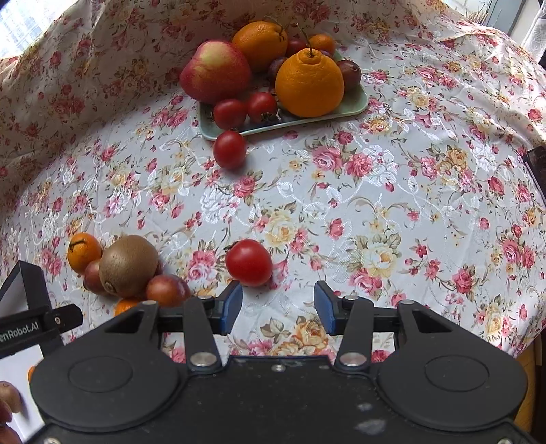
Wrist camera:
Which of pixel (175,241) and the cherry tomato at pixel (248,262) is at the front, depth-wise? Answer: The cherry tomato at pixel (248,262)
Give me the depth of pixel (189,250). Answer: 0.211 metres
please estimate depth for pixel (307,148) Answer: 0.232 metres
Quick one: depth of pixel (415,321)? Answer: 0.070 metres
What is the distance between the camera and pixel (371,262)? Answer: 0.195 metres
What's the distance to pixel (391,78) from the camera position? Answer: 0.258 metres
How far back from the lens is pixel (327,123)? Answer: 0.239 metres
